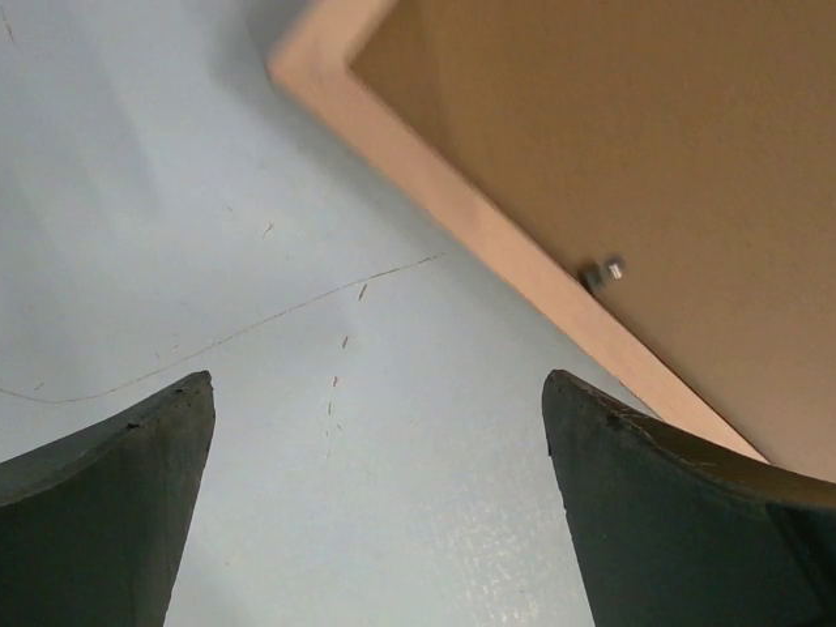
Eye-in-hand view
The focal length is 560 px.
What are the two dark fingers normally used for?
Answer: They are used to grip and pick up objects.
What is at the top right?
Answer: a brown panel with a paler edge
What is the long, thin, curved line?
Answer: a scratch on the surface
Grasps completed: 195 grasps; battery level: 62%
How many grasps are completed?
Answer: 195 grasps have been completed.
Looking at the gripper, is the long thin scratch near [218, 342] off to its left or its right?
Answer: left
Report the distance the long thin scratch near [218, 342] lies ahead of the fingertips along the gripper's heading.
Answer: 3.6 centimeters
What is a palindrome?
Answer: A palindrome is a word or phrase that reads the same forwards and backwards.
